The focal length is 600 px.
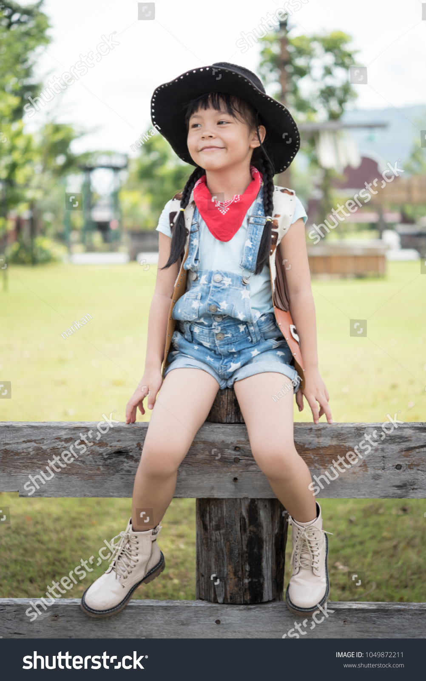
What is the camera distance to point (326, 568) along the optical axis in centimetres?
182

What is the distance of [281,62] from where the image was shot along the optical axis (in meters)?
9.99

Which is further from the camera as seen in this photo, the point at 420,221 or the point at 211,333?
the point at 420,221

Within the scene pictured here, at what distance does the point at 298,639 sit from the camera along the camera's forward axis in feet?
5.90

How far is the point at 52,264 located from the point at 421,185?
24230 millimetres

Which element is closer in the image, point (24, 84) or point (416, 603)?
point (416, 603)

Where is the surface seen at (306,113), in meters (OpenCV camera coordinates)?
(2.61, -6.34, 16.69)

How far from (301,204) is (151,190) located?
109 feet

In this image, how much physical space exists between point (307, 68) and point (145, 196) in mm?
21904

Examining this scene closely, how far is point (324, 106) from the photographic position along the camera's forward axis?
16531 mm

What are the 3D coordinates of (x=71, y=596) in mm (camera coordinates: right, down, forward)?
(-591, 1067, 2488)

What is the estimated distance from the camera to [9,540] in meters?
2.79

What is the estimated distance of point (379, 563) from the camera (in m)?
2.68

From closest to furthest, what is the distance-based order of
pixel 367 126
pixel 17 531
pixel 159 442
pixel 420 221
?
1. pixel 159 442
2. pixel 17 531
3. pixel 367 126
4. pixel 420 221

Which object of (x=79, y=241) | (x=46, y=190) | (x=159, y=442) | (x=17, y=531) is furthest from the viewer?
(x=79, y=241)

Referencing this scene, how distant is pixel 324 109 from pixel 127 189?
2610cm

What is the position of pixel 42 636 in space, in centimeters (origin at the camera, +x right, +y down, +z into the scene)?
(-52, 89, 180)

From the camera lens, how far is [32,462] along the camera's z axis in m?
1.77

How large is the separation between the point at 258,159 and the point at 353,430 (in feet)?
3.19

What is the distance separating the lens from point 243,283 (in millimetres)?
1886

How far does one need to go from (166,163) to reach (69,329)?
31618 mm

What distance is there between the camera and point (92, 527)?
3020mm

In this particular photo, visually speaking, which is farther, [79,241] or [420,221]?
[420,221]
